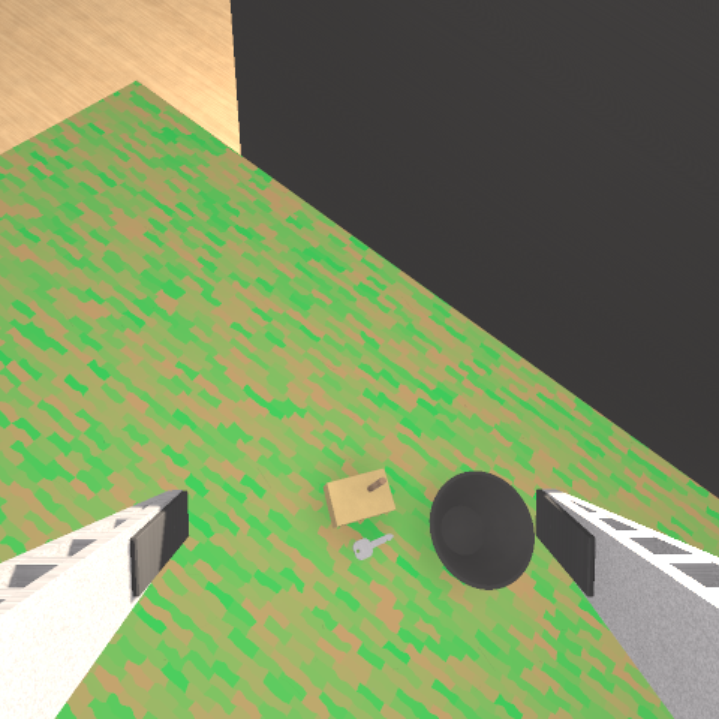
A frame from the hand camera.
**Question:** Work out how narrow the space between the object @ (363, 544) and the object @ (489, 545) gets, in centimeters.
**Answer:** 4.5

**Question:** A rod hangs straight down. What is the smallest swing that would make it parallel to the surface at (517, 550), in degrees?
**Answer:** 26

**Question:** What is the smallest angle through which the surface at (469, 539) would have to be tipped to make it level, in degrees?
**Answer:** 0

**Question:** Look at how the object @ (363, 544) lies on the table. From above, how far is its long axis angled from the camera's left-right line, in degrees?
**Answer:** 22

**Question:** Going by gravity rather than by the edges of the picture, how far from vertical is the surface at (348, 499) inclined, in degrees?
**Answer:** 90

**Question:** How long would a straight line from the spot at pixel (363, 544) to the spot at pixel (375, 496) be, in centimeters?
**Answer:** 5.6

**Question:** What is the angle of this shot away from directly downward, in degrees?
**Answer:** 26

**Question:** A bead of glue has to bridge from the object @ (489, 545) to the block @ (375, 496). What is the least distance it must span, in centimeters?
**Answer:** 3.5

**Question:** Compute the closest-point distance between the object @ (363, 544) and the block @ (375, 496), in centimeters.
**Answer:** 1.8

